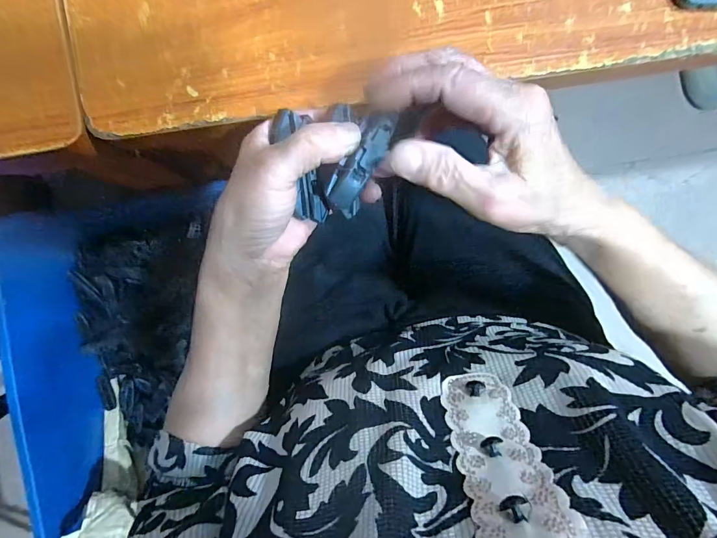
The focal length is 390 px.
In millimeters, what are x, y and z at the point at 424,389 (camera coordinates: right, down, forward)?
(39, 72, 232)

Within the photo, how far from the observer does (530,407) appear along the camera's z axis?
21.4 centimetres

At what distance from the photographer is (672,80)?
3.060 feet

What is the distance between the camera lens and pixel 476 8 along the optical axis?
0.977 ft

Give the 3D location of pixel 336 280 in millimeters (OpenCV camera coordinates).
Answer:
(-22, 12, 395)

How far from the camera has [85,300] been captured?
73.3cm

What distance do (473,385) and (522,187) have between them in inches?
4.50

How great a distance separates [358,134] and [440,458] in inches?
7.36

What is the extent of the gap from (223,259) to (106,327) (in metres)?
0.637

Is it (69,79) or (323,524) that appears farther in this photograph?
(69,79)

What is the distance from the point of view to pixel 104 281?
721mm

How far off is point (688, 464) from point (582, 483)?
0.049 m

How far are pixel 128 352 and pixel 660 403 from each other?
2.757 ft

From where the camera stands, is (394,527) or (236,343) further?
(236,343)

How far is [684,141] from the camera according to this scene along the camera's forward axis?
0.934 metres

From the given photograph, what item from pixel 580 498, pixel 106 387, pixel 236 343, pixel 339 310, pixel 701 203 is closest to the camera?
pixel 580 498

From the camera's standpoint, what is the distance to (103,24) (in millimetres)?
297

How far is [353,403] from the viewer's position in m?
0.235

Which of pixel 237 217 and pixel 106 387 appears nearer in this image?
pixel 237 217

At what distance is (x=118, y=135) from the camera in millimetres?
296

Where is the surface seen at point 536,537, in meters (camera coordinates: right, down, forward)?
(0.067, 0.101, 0.146)

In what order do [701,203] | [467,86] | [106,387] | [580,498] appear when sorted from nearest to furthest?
[580,498] < [467,86] < [106,387] < [701,203]

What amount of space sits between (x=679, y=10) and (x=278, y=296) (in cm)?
38.0
